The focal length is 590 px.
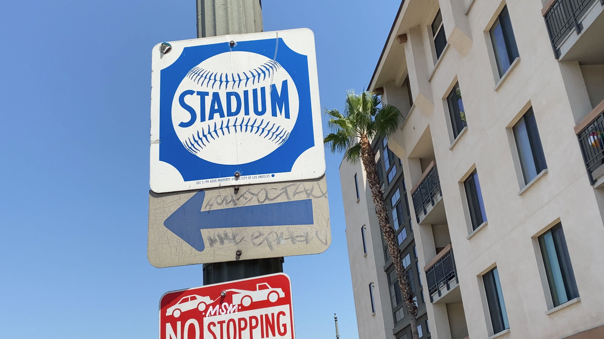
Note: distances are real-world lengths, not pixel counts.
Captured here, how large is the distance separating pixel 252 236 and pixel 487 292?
15.8 m

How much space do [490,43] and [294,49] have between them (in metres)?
14.7

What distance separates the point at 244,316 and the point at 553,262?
1290 centimetres

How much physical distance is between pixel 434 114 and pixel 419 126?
57.0 inches

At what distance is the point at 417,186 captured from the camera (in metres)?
22.8

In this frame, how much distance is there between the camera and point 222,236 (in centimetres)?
272

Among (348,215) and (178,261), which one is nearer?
(178,261)

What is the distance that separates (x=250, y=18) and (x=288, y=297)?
72.8 inches

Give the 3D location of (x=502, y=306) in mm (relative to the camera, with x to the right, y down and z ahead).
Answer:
(5531, 3787, 16318)

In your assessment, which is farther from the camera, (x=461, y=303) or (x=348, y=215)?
(x=348, y=215)

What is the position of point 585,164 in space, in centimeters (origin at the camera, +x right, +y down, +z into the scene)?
(584, -10, 1226)

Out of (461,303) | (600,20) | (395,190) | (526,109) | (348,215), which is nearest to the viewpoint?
(600,20)

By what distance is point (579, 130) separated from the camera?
1238 cm

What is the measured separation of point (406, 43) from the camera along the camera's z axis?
2246cm

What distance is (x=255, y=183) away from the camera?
2829mm

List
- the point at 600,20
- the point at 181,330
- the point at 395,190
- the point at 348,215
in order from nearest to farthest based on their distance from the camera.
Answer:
1. the point at 181,330
2. the point at 600,20
3. the point at 395,190
4. the point at 348,215

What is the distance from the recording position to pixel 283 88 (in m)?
3.05

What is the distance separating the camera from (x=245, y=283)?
256cm

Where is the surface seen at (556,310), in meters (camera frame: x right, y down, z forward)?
(5.70, 3.16, 13.26)

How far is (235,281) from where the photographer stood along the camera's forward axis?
2.56 m

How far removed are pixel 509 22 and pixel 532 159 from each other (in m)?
3.82

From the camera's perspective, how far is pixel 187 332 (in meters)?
2.49

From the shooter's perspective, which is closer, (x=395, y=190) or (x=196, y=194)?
(x=196, y=194)
